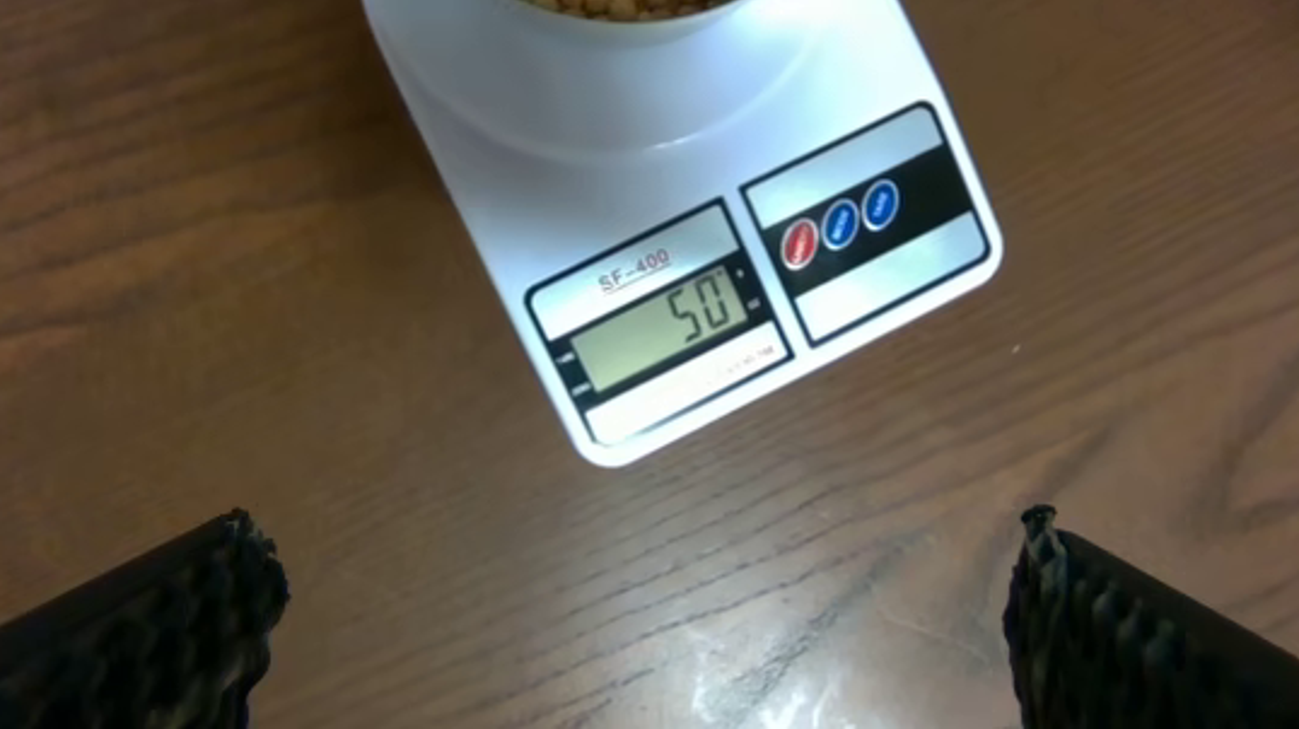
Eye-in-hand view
The width of the display is 0.019 m.
Tip to tip, the display measures about 0.052 m.
Looking through the camera, the display is about 0.241 m away.
